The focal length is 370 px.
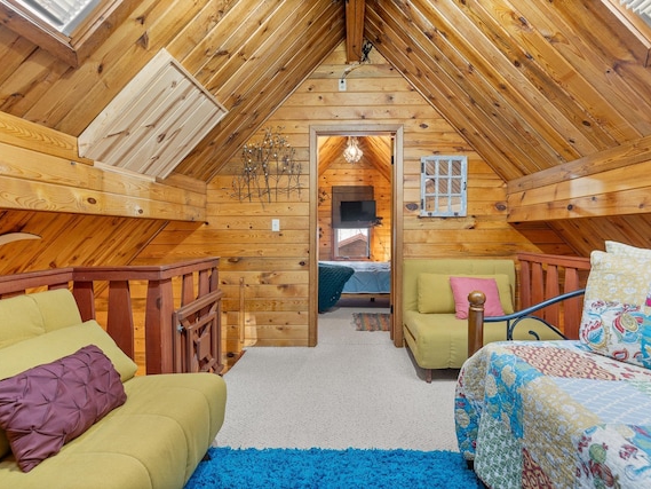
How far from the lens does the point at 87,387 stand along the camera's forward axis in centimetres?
133

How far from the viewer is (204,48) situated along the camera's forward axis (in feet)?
6.94

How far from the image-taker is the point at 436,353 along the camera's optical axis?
2.57 meters

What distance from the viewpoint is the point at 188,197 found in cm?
320

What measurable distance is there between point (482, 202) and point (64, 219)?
3.25 m

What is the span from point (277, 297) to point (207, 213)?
1.02 m

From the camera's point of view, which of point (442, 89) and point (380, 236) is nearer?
point (442, 89)

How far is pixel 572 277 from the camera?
256 cm

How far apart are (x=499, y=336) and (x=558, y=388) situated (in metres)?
1.52

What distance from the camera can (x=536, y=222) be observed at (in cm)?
334

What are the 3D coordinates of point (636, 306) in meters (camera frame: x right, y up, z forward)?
(1.23, -0.24, 1.43)

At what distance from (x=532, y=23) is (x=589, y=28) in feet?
0.96

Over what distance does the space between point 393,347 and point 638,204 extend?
222 cm

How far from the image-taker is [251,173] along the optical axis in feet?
11.5

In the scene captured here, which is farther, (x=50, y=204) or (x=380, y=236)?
(x=380, y=236)

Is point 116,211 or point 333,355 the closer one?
point 116,211

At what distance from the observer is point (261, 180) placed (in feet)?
11.6

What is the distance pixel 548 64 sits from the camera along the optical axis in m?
1.95

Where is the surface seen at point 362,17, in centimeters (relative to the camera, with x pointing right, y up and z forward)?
(28, 171, 281)

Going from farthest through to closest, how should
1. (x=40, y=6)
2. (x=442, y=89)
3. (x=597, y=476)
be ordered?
(x=442, y=89), (x=40, y=6), (x=597, y=476)

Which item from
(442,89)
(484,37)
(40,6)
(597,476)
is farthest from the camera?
(442,89)

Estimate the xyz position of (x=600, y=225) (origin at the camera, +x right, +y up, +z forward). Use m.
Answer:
(2.05, 0.15, 2.70)

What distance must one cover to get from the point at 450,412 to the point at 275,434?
1027 mm
